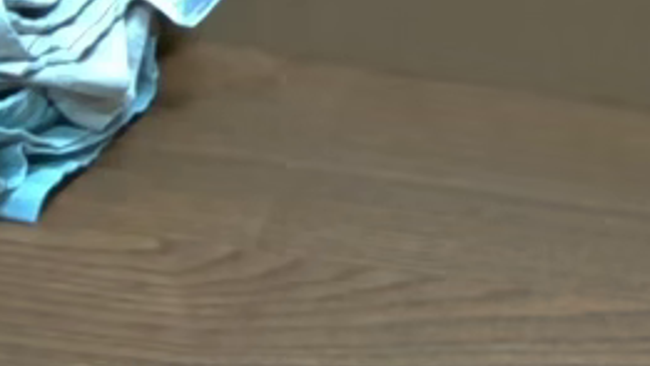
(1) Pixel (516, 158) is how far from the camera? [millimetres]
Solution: Approximately 523 millimetres
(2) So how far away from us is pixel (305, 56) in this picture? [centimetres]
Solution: Approximately 61.6 centimetres
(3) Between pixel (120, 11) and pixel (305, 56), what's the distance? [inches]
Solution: Approximately 7.3 inches
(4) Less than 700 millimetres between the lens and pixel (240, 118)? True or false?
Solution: True
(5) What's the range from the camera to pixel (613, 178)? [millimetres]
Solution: Approximately 515 millimetres
